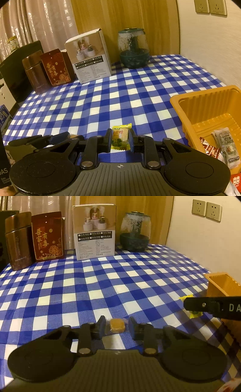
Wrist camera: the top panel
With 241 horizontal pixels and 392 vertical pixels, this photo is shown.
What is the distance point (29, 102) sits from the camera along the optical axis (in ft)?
1.317

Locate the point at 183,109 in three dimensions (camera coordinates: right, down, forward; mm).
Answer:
(112, 9, 178)

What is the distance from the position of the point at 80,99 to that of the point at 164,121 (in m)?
0.254

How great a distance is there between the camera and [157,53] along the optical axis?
1.701 ft

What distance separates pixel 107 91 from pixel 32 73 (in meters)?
0.368

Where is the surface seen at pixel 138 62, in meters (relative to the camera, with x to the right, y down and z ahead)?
(0.071, -0.165, 0.418)

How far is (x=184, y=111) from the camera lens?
0.590 ft

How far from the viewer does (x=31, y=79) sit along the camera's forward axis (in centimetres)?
39.2

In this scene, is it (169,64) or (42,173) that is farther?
(169,64)

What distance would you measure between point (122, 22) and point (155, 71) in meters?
0.273

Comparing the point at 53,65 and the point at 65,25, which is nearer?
the point at 53,65

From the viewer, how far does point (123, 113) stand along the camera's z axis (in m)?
0.264

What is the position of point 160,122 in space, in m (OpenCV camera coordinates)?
(0.084, 0.037, 0.224)

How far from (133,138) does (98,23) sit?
49.9 centimetres

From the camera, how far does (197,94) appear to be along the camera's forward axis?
170 millimetres

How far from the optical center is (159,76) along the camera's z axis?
0.365 metres

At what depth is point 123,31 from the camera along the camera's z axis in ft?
1.187

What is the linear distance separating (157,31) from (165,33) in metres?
0.048

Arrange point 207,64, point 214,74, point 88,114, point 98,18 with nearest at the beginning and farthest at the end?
point 88,114 → point 214,74 → point 207,64 → point 98,18

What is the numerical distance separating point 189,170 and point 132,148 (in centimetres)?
5.4

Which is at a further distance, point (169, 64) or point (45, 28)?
point (45, 28)

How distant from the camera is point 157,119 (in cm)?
22.9

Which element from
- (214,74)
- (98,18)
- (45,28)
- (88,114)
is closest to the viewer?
(88,114)
